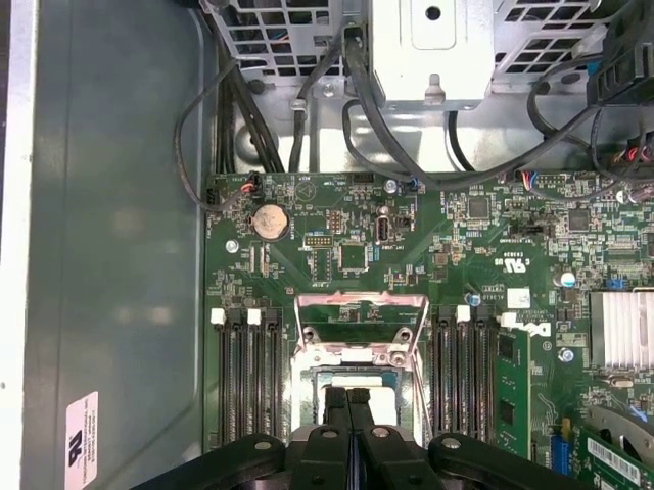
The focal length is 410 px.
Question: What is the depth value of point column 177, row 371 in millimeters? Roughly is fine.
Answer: 208

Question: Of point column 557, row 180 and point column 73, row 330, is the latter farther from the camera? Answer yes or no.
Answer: No

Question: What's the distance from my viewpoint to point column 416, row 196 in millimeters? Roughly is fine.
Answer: 240

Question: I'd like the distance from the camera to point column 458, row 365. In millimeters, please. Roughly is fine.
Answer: 231

